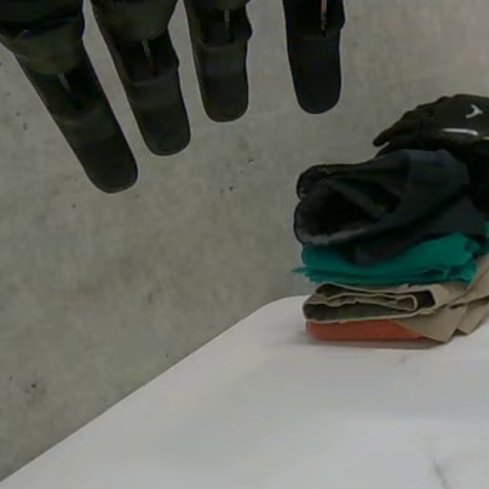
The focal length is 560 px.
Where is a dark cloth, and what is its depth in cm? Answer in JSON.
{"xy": [372, 210], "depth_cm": 57.6}
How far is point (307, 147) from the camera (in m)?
1.129
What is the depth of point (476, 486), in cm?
38.6
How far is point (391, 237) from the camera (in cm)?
58.9
